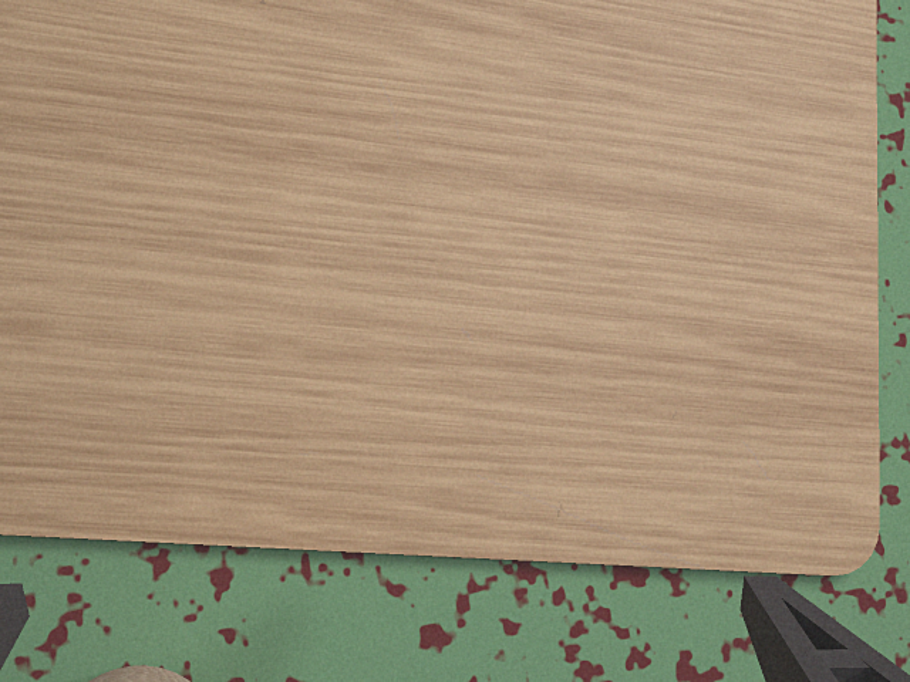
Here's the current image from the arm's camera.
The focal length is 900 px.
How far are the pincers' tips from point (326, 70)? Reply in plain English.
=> The distance from the fingertips to point (326, 70) is 0.120 m.
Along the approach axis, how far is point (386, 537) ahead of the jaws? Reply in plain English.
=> Measured along the approach axis, the fingertips are short of point (386, 537) by 0.064 m.
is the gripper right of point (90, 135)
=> yes
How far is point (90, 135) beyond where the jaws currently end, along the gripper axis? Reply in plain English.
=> In the gripper's forward direction, the gap from the tips to point (90, 135) measures 0.092 m.
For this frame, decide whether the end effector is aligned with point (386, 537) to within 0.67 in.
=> no
